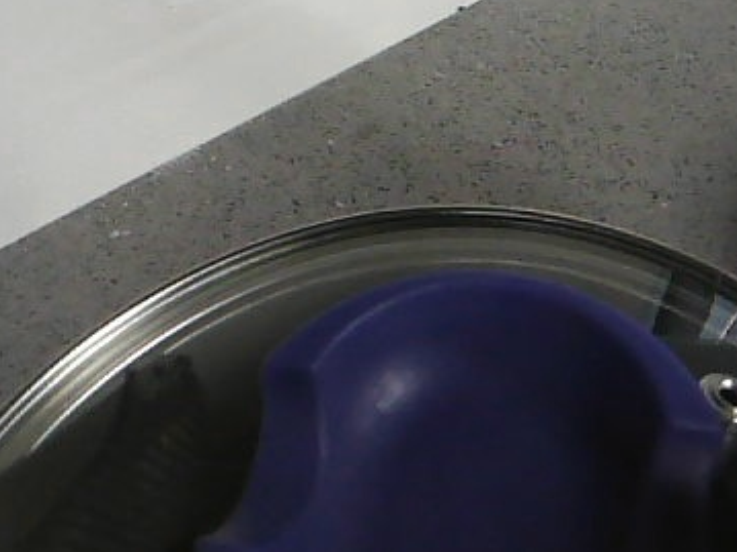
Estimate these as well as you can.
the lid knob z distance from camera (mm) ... 115
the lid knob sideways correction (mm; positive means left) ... 4
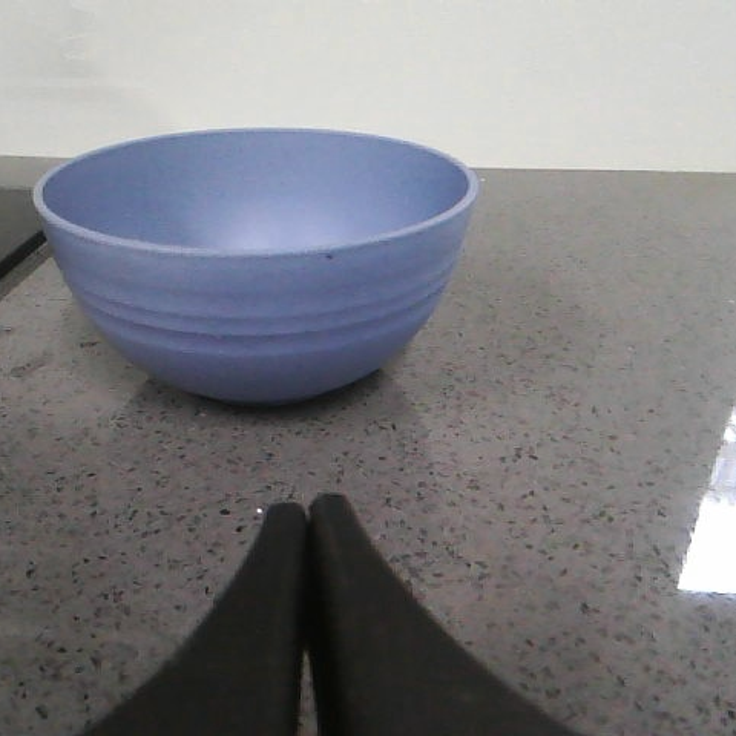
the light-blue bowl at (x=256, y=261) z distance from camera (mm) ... 196
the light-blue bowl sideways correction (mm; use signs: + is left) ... 13
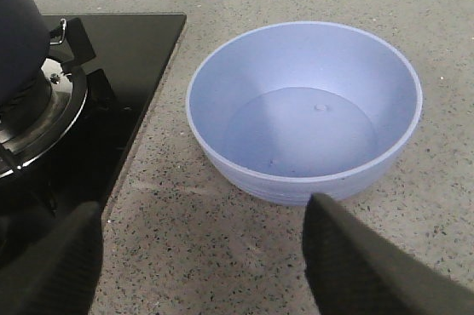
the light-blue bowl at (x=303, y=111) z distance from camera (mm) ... 338
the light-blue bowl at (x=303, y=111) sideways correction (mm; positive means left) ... -83
